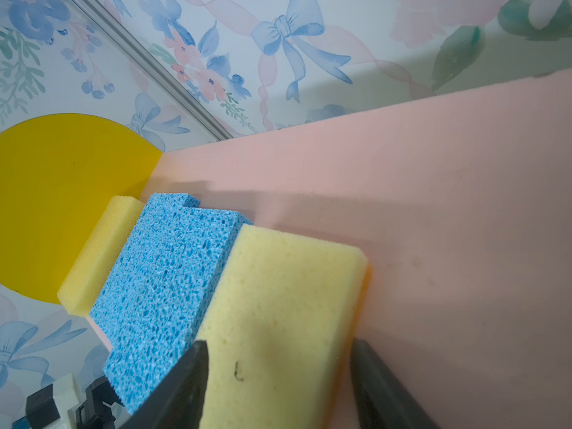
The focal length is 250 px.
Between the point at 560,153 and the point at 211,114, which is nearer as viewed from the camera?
the point at 560,153

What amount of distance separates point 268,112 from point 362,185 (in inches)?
20.50

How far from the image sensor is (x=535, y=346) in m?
0.08

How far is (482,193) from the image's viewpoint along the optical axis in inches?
3.96

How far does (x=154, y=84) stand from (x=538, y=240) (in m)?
0.77

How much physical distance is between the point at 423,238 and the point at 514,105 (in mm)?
66

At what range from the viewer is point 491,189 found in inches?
3.91

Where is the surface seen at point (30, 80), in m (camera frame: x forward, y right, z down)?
(0.473, -0.507, -0.251)

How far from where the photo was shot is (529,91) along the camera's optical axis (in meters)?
0.11

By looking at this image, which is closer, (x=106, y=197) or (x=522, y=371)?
(x=522, y=371)

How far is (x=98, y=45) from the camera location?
54.5 centimetres

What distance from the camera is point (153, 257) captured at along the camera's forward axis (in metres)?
0.20

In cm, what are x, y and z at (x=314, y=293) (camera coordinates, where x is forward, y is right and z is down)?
(10.2, 1.1, 3.1)

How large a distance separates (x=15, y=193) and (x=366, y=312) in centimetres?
32.2

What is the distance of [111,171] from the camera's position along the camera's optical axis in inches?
11.24

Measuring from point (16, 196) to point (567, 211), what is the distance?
38.0 centimetres

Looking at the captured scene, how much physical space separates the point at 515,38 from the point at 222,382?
1.380 ft

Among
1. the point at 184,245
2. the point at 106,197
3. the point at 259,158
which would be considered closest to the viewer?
the point at 184,245

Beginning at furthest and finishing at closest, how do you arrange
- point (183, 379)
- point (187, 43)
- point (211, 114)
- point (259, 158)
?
point (211, 114) → point (187, 43) → point (259, 158) → point (183, 379)

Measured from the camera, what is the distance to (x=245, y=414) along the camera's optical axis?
95 mm

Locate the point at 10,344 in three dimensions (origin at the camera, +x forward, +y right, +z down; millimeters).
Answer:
(501, -581, 256)

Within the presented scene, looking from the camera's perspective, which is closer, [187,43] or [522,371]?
[522,371]

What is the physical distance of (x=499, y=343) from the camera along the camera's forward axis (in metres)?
0.08
